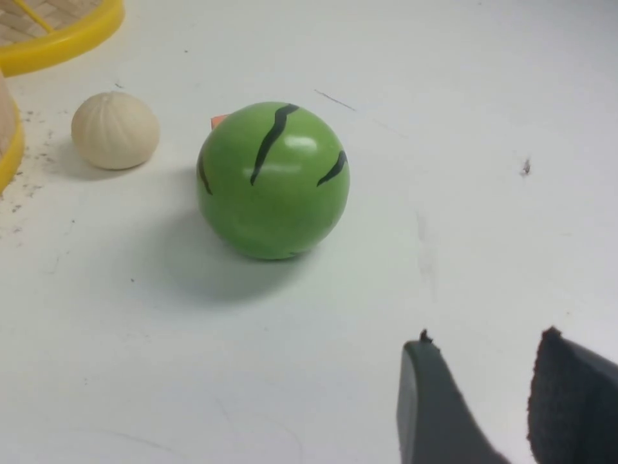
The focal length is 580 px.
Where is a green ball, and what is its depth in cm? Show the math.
Pixel: (273, 169)
Edges: (273, 102), (273, 259)
Size in the image = 259 - 102 = 157 px
True size ≈ 7.4 cm
Distance from the camera = focal length × true size / size in the image = 580 × 7.4 / 157 = 27.3 cm
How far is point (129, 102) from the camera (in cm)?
35.7
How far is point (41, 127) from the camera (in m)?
0.407
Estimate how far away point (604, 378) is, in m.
0.093
